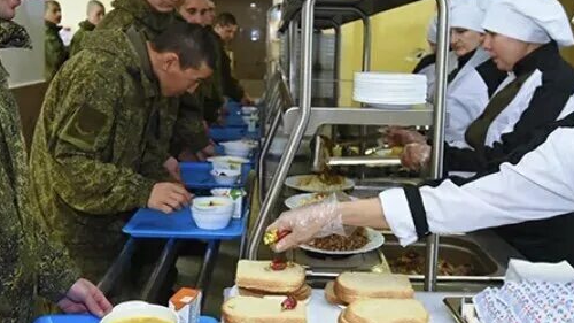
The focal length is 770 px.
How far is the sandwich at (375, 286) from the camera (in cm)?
141.7
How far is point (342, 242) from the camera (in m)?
2.06
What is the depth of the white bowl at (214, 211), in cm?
223.2
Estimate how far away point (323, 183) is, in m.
2.72
